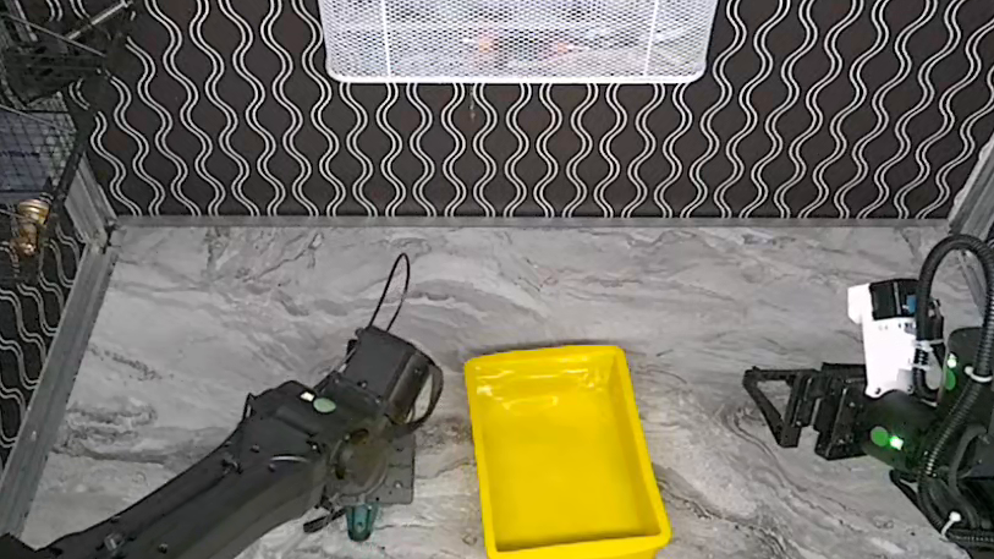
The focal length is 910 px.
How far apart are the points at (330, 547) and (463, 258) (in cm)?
42.8
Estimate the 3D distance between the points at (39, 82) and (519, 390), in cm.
60.9
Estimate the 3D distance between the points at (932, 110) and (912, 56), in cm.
9.1
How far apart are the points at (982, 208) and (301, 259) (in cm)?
90.7
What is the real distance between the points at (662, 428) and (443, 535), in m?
0.276
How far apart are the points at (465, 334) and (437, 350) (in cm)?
4.3
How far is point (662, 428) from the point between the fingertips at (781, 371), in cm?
24.0
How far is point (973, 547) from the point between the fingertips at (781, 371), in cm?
25.3
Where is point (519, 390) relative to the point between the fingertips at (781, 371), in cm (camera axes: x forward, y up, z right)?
25.3, -3.7, -22.6
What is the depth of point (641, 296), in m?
1.160
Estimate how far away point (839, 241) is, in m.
1.213
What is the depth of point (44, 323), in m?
1.141
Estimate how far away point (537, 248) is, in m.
1.213
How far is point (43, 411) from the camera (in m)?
1.096
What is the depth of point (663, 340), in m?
1.108
